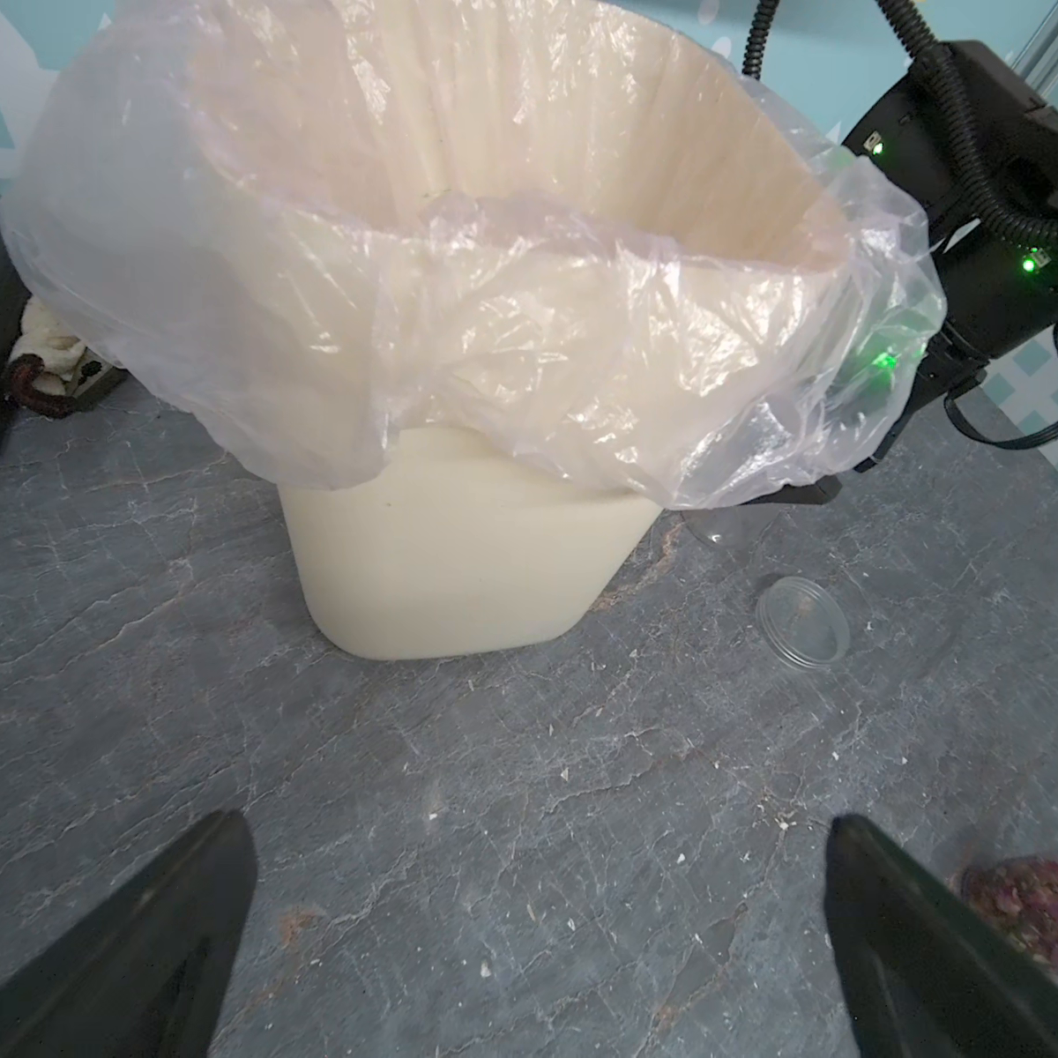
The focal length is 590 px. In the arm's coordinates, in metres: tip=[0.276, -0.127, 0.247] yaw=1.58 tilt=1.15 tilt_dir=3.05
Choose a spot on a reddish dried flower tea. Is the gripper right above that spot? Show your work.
Reddish dried flower tea: pixel (1044, 905)
Spot straight below the gripper: (420, 956)
Offset right in the picture ≈ 0.323 m
Offset up in the picture ≈ 0.021 m
Picture right, in the arm's axes = (cos(yaw), sin(yaw)) = (cos(1.58), sin(1.58)) = (-0.009, 1.000)
Picture up, in the arm's axes = (-sin(yaw), cos(yaw)) = (-1.000, -0.009)
Move = offset right × picture right + offset up × picture up = 0.323 × (-0.009, 1.000) + 0.021 × (-1.000, -0.009) = (-0.024, 0.323) m
Target = tip + move = (0.276, -0.127) + (-0.024, 0.323) = (0.252, 0.196) m
Length of the move = √((-0.024)² + 0.323²) = 0.324 m
Lined up (within 0.02 m)? 0.324 ≥ 0.02, so no
